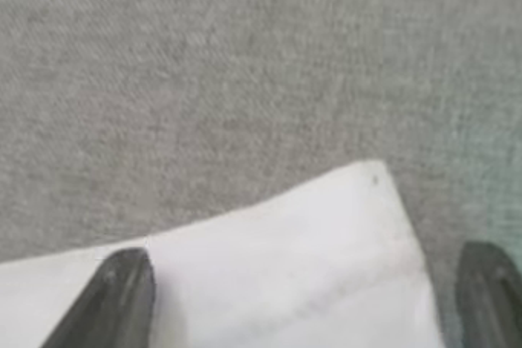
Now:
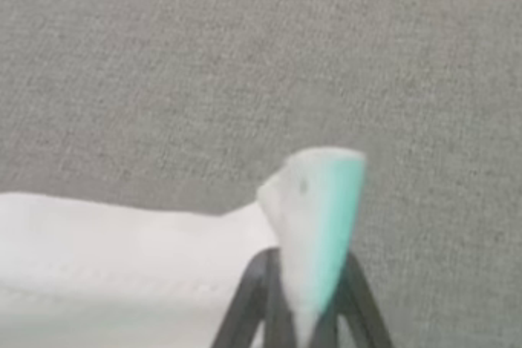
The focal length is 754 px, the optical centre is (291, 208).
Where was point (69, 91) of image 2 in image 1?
out of view
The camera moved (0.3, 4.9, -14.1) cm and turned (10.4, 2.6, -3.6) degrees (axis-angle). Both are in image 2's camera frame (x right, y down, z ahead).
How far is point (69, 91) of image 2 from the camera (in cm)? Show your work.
In image 1: out of view, so can't triangulate
Depth ≈ 27.2 cm
